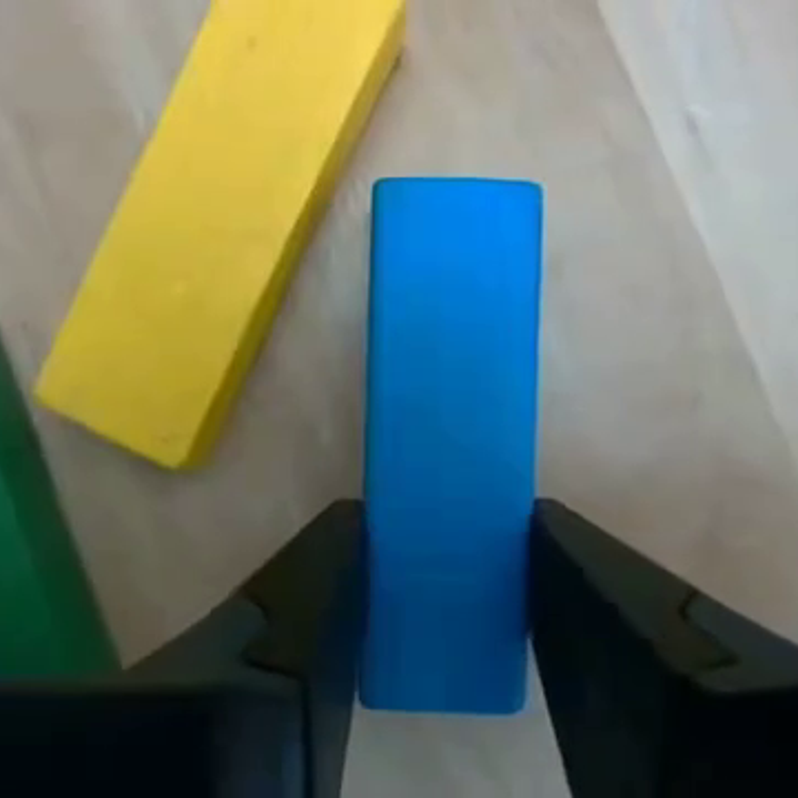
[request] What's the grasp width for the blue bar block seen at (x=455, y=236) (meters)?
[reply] 0.023 m
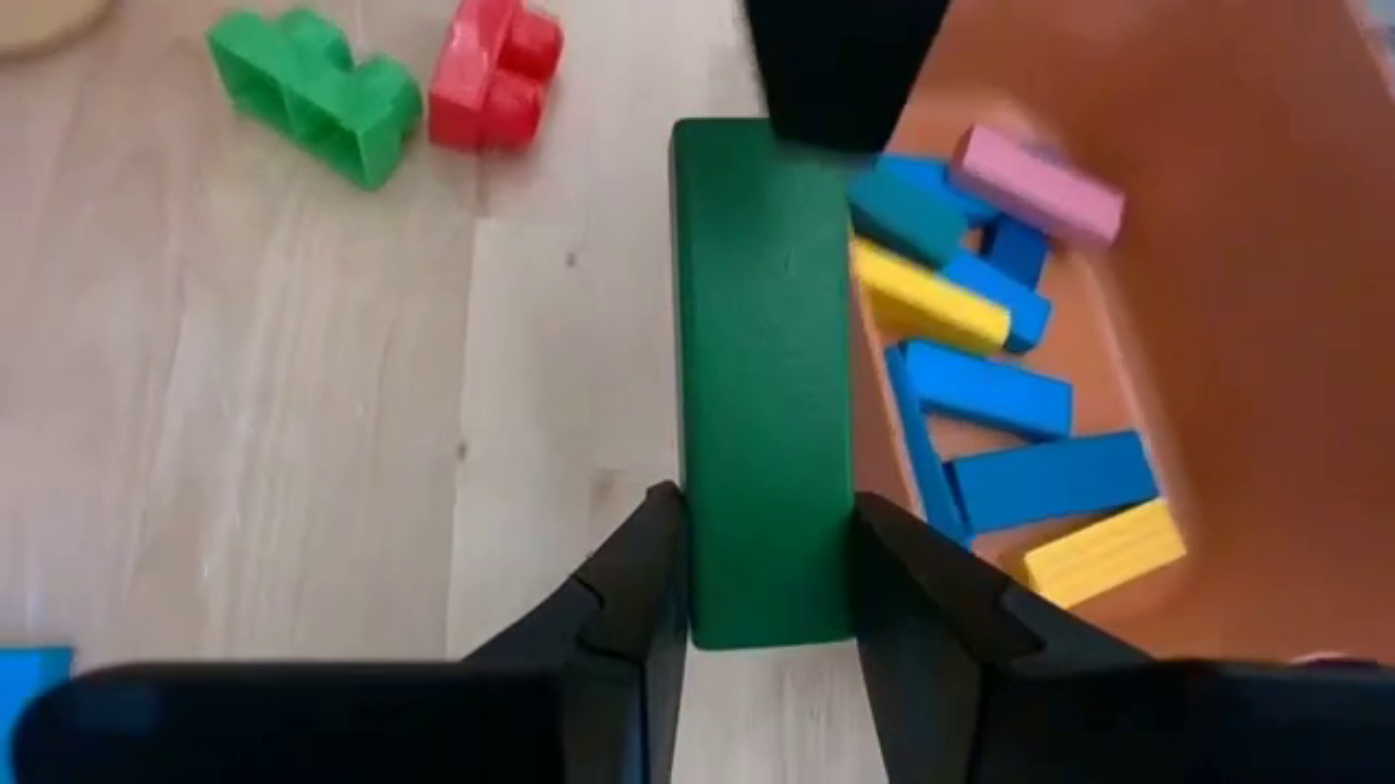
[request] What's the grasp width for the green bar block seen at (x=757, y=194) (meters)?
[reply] 0.023 m
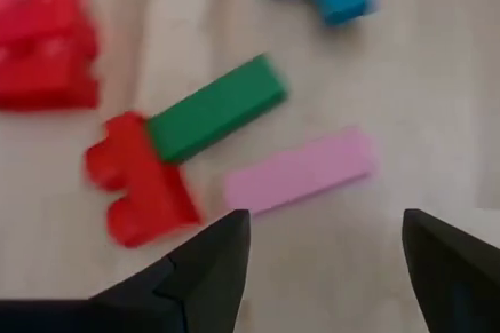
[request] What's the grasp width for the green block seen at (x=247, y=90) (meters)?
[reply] 0.027 m
